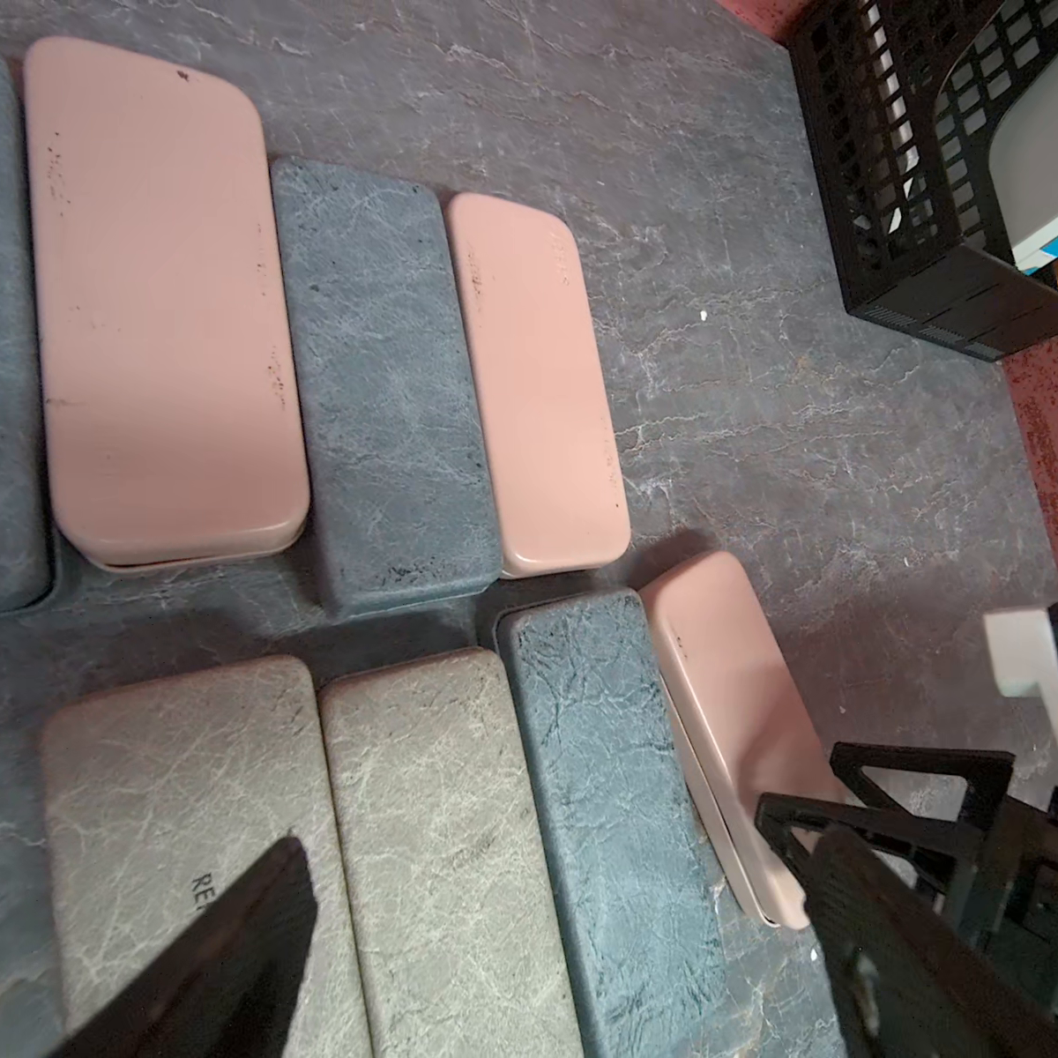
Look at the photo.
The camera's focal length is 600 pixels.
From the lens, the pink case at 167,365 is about 0.185 m away.
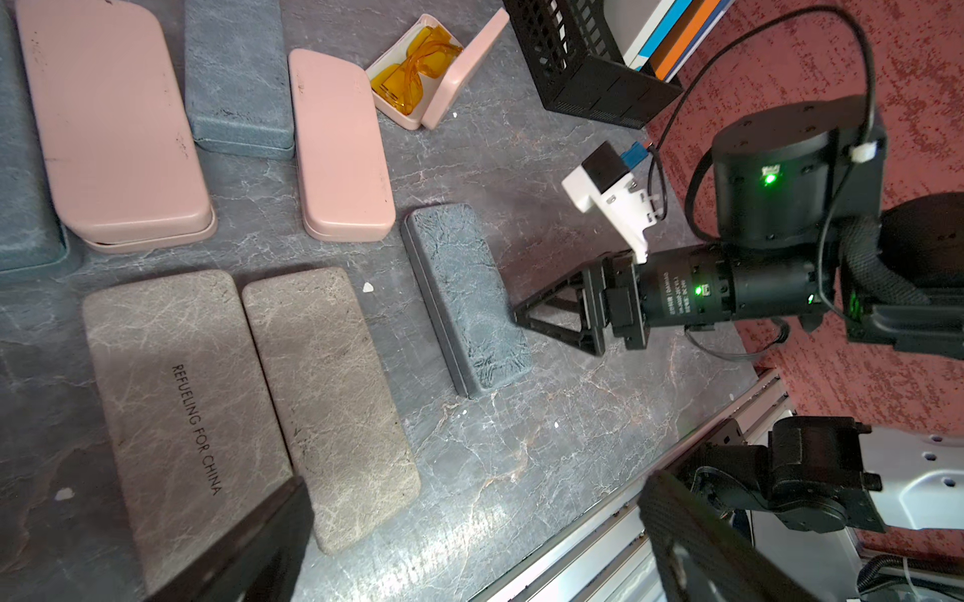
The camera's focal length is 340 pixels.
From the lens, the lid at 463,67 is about 0.311 m away.
